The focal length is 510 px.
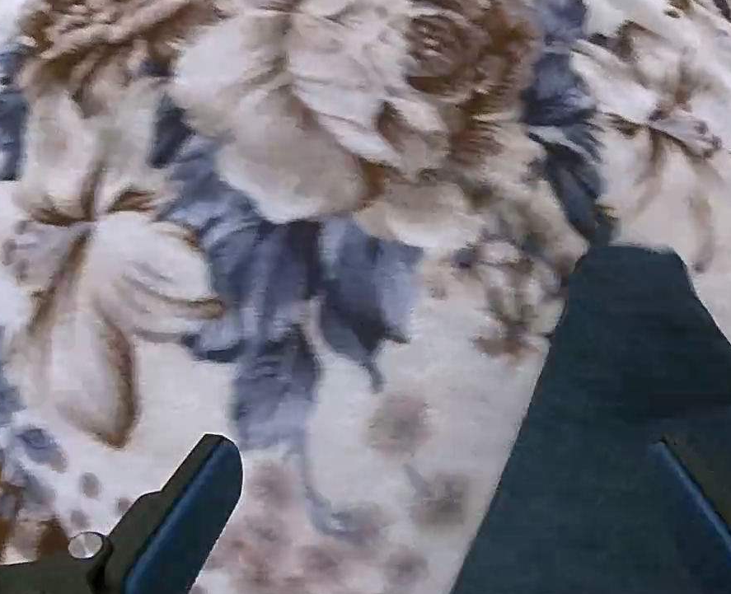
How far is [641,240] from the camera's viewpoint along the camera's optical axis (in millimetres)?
202

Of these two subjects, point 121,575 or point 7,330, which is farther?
point 7,330

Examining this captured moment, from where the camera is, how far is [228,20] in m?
0.23

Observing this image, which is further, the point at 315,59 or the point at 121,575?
the point at 315,59

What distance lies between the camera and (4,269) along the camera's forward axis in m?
0.21

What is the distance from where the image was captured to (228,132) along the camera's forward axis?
0.709 feet

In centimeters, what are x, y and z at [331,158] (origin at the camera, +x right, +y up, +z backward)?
(-1.5, 5.8, -21.0)

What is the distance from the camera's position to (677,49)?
225mm

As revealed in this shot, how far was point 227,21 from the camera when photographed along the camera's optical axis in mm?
233

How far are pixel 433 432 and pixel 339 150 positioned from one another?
0.12 m

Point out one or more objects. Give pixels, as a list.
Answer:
- floral fleece blanket (355,105)
- dark blue denim pants (611,475)

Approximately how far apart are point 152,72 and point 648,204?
254mm

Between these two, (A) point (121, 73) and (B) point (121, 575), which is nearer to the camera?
(B) point (121, 575)

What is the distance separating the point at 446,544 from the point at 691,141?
0.738ft

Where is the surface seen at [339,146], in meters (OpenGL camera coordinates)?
(-0.012, 0.064, -0.211)

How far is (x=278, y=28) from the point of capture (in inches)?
9.00

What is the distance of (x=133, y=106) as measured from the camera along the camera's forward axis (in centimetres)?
22.4

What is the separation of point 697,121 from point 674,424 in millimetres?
161
